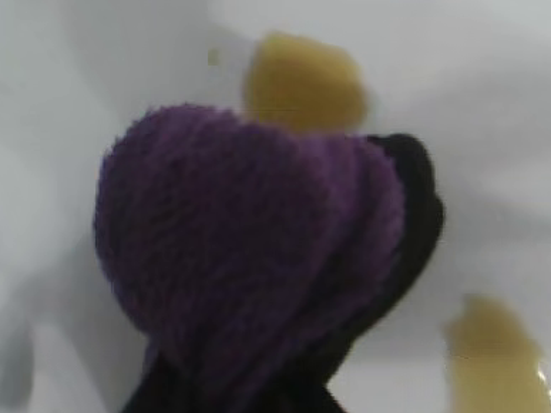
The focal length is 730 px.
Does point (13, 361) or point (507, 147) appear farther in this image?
point (13, 361)

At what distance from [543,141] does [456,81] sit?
19 millimetres

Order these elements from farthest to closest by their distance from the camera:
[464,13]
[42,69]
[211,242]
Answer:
[42,69]
[464,13]
[211,242]

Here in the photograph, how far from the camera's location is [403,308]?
0.151 meters

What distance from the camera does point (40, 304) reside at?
6.80 inches

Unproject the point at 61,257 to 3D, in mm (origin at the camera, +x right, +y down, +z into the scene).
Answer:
(-50, 12, 169)

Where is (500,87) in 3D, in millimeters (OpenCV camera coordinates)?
(42, -22, 141)

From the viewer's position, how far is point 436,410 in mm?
152

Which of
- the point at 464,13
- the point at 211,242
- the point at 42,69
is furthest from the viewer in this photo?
the point at 42,69

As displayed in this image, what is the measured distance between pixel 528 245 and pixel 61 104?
0.338 ft

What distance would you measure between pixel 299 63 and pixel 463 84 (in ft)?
0.104

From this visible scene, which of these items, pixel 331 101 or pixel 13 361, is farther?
pixel 13 361

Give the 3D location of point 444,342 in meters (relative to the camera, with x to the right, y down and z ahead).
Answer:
(0.034, 0.027, 0.150)

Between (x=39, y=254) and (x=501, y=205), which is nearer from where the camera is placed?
(x=501, y=205)

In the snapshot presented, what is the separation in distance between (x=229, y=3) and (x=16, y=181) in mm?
66

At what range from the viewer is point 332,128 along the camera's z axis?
14.9 centimetres

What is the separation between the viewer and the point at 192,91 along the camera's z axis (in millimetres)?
156

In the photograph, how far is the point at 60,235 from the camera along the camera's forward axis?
0.168 meters

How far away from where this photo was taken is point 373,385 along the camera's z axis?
15.5cm

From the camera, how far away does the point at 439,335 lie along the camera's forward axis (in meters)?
0.150

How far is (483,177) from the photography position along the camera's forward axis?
0.472ft

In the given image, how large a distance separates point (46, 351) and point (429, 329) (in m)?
0.090

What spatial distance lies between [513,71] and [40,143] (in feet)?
0.335
